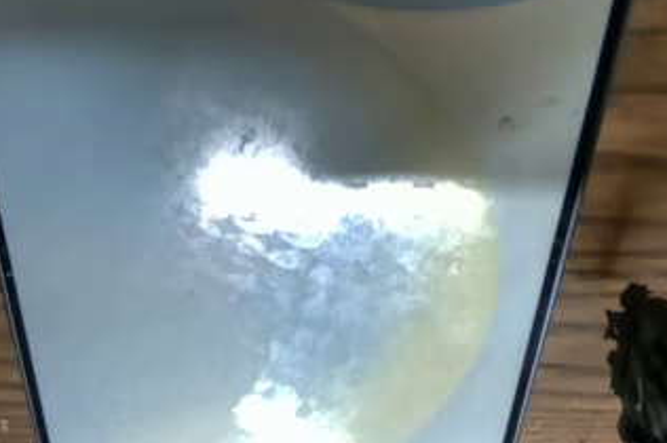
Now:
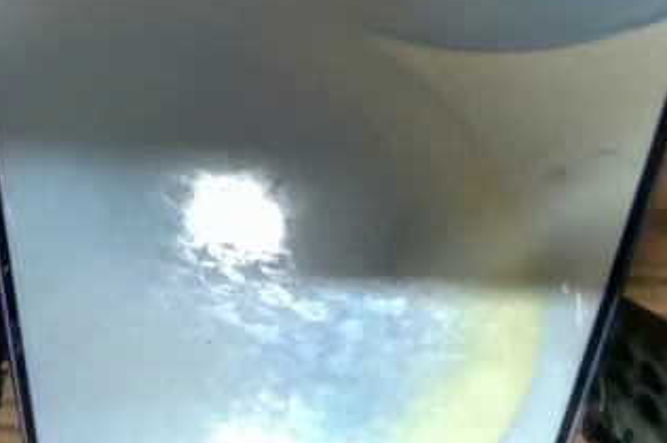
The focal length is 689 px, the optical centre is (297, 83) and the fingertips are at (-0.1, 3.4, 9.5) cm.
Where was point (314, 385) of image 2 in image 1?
[291, 329]
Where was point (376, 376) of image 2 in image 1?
[349, 318]
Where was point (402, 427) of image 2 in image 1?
[377, 365]
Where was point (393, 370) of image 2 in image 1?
[364, 312]
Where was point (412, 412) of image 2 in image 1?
[385, 351]
